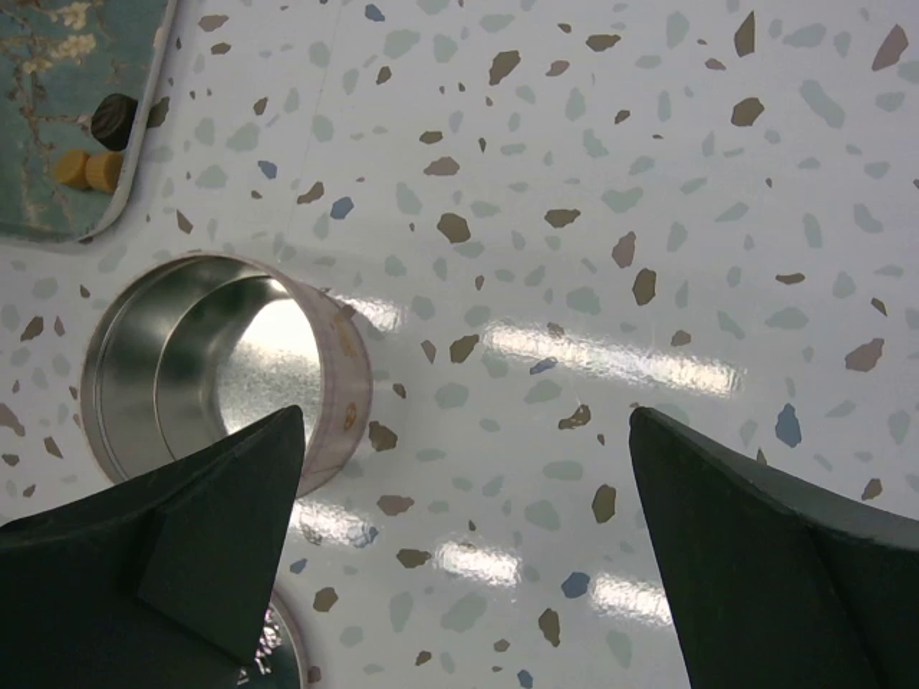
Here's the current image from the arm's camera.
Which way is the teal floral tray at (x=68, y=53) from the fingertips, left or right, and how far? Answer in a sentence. In the left-right direction, the teal floral tray is displaced from the claw by 270 mm left.
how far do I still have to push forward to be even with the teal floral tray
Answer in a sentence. Measured along the approach axis, the fingertips are short of the teal floral tray by 313 mm.
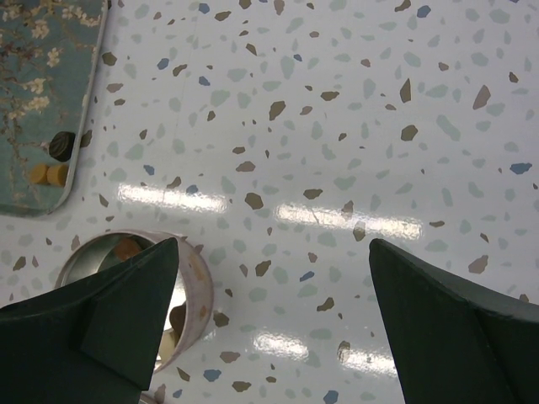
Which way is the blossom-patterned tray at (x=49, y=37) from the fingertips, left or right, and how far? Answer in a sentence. In the left-right direction, the blossom-patterned tray is displaced from the claw by 279 mm left.
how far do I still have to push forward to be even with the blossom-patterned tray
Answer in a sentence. Measured along the approach axis, the fingertips are short of the blossom-patterned tray by 337 mm.
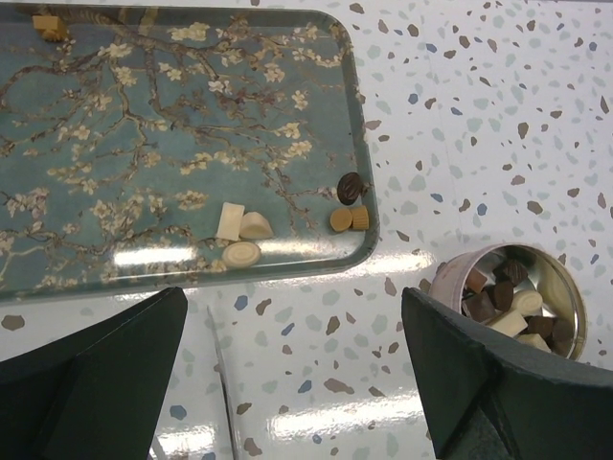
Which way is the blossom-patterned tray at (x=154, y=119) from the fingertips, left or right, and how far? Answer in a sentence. In the left-right direction, the blossom-patterned tray is displaced from the claw by 157 mm left.
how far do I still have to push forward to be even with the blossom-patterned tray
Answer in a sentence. Measured along the approach axis, the fingertips are short of the blossom-patterned tray by 271 mm.
